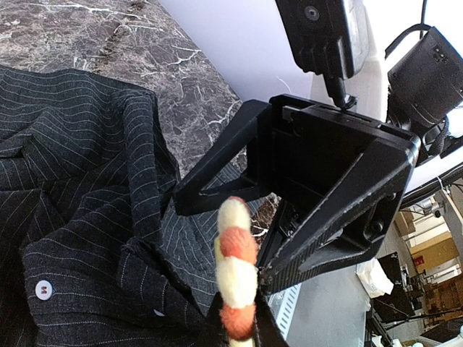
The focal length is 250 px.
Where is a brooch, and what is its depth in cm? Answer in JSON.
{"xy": [236, 278], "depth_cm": 6.8}
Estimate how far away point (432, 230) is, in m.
4.058
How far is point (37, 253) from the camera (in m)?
0.116
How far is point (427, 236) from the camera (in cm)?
412.0
